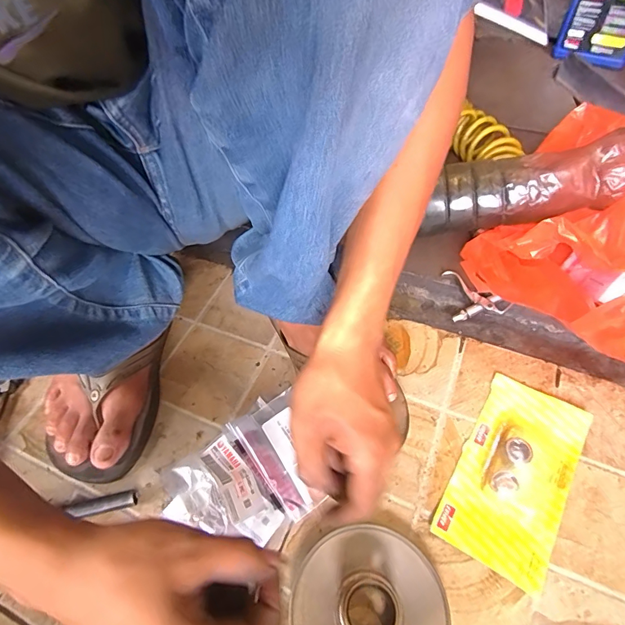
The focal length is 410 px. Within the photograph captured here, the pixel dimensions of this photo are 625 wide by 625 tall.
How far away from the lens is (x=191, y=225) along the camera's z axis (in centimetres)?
39.1

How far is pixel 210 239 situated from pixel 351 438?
0.886 ft

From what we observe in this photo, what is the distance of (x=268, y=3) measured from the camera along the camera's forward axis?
0.420ft

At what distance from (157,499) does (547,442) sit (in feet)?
1.215

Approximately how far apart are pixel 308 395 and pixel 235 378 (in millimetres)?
176

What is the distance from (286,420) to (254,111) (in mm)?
286

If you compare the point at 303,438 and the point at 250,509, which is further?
the point at 250,509

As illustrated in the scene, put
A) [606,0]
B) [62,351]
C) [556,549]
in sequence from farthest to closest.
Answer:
[606,0] → [556,549] → [62,351]

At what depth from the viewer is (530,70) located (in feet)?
2.897

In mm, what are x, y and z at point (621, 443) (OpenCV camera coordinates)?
(294, 125, 390)

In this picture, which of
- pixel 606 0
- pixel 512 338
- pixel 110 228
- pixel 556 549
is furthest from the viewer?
pixel 606 0

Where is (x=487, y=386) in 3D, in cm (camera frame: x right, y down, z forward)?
(18.4, 7.8, 43.0)

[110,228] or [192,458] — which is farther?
[192,458]

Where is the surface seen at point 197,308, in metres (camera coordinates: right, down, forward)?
(-0.144, -0.005, 0.514)

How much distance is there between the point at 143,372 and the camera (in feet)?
1.411

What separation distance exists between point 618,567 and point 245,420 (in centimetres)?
33.9

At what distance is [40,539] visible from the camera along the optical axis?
0.722ft

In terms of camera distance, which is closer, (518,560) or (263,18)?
(263,18)

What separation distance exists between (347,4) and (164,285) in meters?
0.342

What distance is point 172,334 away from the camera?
1.609 feet

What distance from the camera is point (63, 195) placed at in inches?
9.58

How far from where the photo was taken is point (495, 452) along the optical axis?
384 mm

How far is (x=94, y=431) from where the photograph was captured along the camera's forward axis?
1.311 feet
